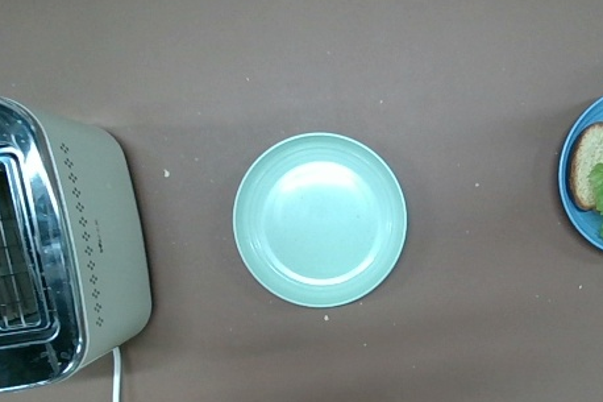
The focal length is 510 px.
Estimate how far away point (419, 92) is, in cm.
59.6
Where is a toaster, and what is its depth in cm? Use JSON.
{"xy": [36, 182], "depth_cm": 42.0}
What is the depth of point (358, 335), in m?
0.630
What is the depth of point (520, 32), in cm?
59.0
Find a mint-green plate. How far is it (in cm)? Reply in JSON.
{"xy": [319, 208], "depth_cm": 60.2}
